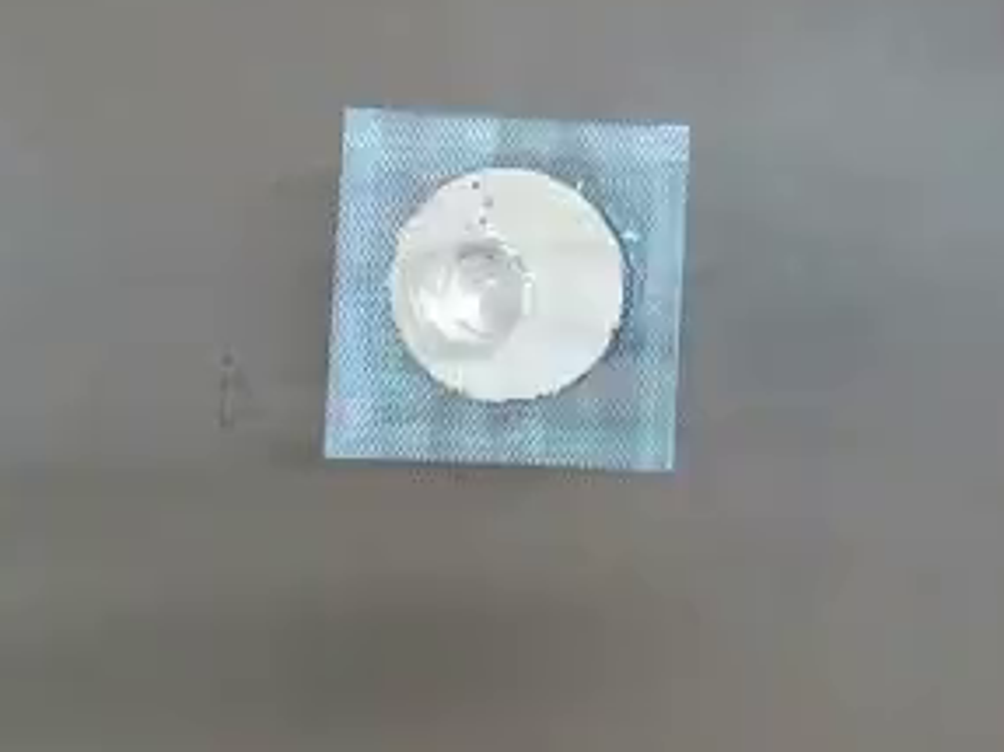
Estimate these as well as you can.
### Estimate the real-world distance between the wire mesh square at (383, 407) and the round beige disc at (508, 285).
Approx. 6.6 cm.

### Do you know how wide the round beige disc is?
Approx. 8.1 cm.

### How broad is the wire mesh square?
Approx. 12.3 cm.

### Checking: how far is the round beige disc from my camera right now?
Approx. 47.7 cm.

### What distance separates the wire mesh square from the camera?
Approx. 49.1 cm.

